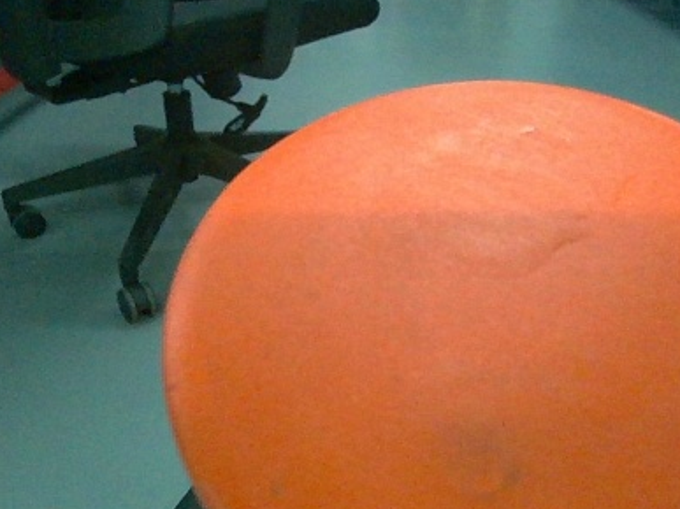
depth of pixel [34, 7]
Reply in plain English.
Estimated at 39.7 inches.

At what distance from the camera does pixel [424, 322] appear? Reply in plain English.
The camera is 2.7 inches from pixel [424, 322].

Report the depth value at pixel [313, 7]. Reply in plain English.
I'd say 45.0 inches.

